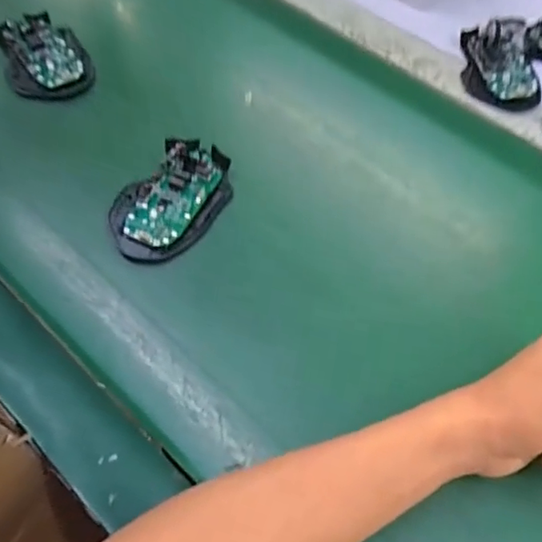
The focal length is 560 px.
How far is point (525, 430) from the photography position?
28.7 cm

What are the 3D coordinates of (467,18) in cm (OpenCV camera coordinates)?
(20.5, -26.3, 58.5)

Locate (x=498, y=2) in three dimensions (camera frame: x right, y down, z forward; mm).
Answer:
(250, -295, 616)

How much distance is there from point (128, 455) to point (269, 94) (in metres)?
0.33

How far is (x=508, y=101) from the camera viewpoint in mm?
517

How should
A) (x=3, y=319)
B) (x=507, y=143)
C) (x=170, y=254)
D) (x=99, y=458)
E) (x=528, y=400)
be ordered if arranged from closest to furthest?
(x=528, y=400) < (x=99, y=458) < (x=3, y=319) < (x=170, y=254) < (x=507, y=143)

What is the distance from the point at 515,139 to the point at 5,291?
0.44m

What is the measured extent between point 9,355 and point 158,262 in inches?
4.60

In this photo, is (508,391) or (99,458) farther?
(99,458)

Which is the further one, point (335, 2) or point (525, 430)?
point (335, 2)

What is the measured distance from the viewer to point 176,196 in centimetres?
44.2

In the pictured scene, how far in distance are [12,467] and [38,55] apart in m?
0.39

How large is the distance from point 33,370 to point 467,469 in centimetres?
27.5

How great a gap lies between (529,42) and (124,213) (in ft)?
1.45

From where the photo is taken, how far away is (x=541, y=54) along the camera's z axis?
21.98 inches

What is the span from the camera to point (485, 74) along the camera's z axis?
53.5cm

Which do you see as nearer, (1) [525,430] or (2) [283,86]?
(1) [525,430]

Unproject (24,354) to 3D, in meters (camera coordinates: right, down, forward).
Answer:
(-0.163, 0.055, 0.373)

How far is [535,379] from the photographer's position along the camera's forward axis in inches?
11.32

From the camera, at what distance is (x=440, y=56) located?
56.4 centimetres

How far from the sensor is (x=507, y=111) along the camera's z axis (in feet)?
1.68

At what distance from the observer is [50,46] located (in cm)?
54.2

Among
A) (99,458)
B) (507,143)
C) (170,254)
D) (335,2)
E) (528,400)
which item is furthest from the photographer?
(335,2)
